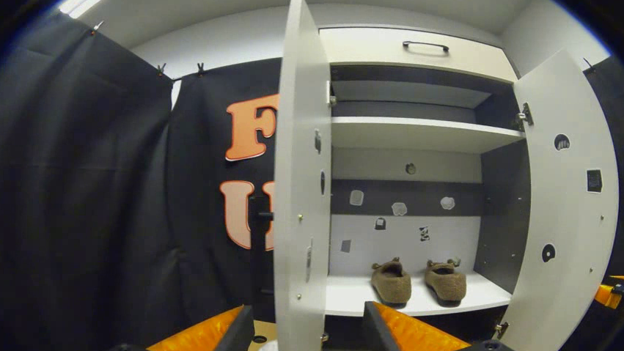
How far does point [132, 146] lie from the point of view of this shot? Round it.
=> roughly 75 centimetres
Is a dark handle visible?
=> yes
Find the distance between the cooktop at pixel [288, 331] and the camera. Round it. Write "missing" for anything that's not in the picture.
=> missing
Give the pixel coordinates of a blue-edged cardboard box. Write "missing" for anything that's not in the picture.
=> missing
